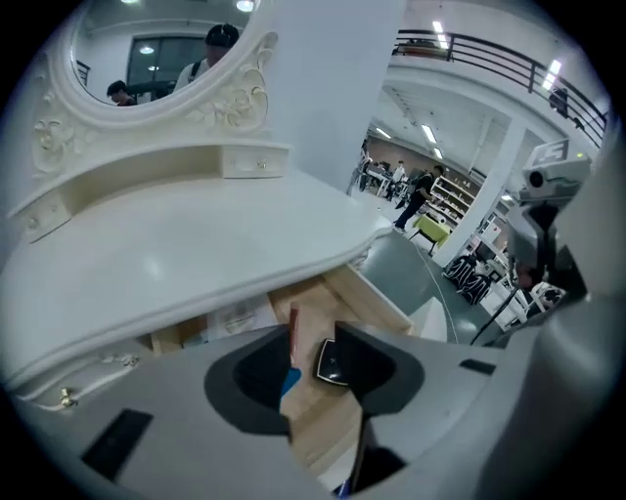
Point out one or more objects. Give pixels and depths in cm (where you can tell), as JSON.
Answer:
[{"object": "white printed card", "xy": [230, 317], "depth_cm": 20.8}, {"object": "rose-gold pen", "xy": [292, 328]}]

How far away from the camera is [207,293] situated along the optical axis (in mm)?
107

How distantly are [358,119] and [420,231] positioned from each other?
8.958 feet

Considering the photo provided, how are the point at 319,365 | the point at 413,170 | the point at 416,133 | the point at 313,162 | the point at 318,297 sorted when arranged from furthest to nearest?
1. the point at 413,170
2. the point at 416,133
3. the point at 313,162
4. the point at 318,297
5. the point at 319,365

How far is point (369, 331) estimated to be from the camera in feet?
0.243

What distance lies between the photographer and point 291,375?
174mm

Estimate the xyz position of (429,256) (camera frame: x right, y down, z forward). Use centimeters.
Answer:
(194.0, 8.5, 203.7)

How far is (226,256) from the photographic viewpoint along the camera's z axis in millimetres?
141

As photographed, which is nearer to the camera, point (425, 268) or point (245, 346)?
point (245, 346)

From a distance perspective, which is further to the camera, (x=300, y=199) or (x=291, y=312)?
(x=300, y=199)

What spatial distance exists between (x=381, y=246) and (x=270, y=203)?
1.918 metres

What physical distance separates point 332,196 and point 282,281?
287 mm

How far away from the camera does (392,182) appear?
13.568 ft

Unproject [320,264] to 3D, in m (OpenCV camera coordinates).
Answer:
(0.011, 0.015, 0.174)

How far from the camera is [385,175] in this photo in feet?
13.396

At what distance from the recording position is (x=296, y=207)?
26.2cm

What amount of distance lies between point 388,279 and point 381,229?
126.6 cm

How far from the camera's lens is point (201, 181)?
27.2 centimetres
